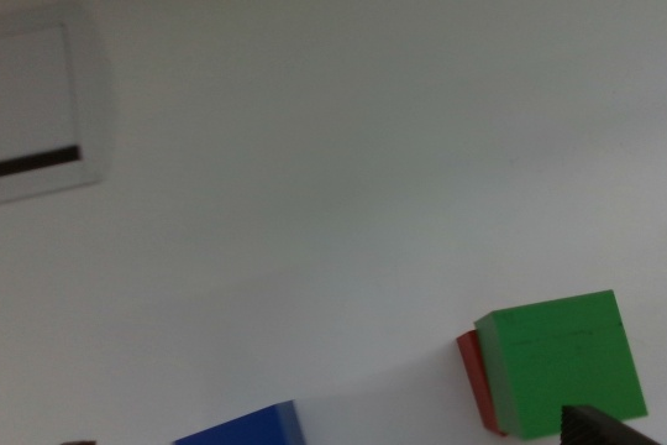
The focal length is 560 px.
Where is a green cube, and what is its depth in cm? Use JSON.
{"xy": [557, 359], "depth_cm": 20.8}
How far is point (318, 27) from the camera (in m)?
0.353
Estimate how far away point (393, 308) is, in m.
0.317
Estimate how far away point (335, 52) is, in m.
0.349
